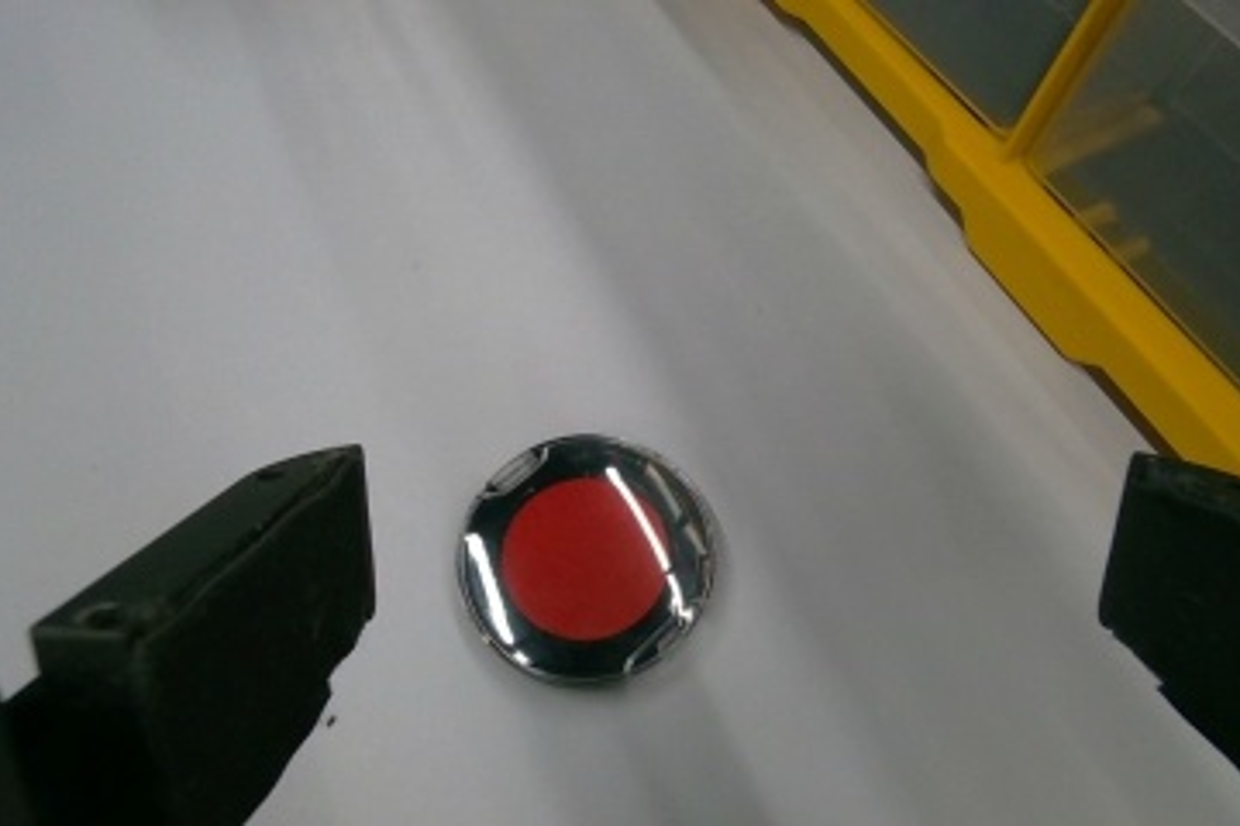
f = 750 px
To fit around the round chrome-rimmed red disc, the fingers should spread 6 centimeters.
From where the picture was taken, the round chrome-rimmed red disc is about 18 centimeters away.
